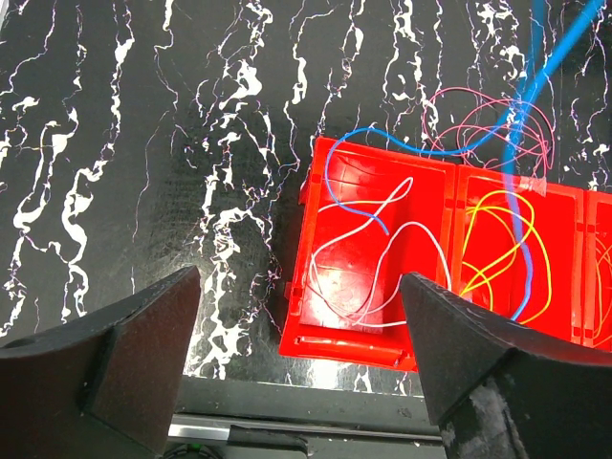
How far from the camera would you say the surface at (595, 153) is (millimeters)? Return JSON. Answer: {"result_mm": 421}
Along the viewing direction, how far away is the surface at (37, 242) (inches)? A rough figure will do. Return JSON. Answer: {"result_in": 13}
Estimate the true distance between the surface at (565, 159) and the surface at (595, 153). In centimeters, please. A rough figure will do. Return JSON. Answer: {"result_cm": 4}
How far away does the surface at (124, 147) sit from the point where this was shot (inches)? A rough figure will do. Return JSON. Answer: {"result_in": 14}
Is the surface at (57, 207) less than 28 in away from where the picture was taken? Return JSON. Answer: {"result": true}
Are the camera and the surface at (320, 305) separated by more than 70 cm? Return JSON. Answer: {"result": false}
